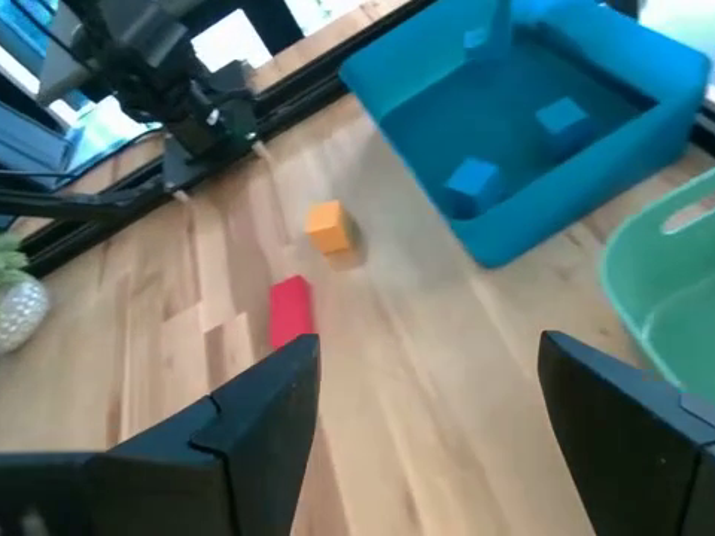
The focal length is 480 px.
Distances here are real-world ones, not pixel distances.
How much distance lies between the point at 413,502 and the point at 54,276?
532 mm

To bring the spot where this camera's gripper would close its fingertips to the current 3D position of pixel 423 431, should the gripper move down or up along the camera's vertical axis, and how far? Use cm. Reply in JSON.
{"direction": "down", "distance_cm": 8.3}

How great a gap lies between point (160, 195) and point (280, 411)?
559 millimetres

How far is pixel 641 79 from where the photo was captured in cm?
33.8

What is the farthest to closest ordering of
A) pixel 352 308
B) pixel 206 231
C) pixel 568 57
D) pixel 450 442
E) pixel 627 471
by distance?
pixel 206 231 > pixel 568 57 > pixel 352 308 > pixel 450 442 > pixel 627 471

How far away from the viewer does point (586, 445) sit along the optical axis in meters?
0.082

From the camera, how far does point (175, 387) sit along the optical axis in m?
0.413

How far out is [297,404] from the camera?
3.45 inches

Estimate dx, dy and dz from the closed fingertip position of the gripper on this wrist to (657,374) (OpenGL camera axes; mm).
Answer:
(111, -27, -90)

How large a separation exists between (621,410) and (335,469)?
268mm

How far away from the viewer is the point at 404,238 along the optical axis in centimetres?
39.6

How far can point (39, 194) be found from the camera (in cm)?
55.7

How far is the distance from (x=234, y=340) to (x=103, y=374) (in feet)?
0.482

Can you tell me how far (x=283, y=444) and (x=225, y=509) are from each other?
2.0 cm

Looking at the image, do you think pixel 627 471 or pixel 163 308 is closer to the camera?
pixel 627 471

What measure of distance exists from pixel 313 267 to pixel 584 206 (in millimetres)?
222

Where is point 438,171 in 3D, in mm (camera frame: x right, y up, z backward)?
(72, 85, -423)

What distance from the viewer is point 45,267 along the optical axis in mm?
611

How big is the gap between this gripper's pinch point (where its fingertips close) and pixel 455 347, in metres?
0.221

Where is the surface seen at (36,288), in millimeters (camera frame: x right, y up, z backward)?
(-348, -22, -544)

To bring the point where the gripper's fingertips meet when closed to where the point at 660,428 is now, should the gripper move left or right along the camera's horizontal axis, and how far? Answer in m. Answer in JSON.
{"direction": "right", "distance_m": 0.023}

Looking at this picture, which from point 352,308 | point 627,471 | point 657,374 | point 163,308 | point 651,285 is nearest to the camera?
point 627,471

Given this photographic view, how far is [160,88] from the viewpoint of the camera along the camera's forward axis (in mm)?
482

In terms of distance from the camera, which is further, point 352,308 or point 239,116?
point 239,116

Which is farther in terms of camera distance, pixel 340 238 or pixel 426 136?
pixel 426 136

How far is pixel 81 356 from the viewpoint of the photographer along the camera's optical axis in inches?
19.40

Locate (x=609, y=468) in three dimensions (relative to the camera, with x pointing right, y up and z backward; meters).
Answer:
(0.041, -0.032, -0.075)
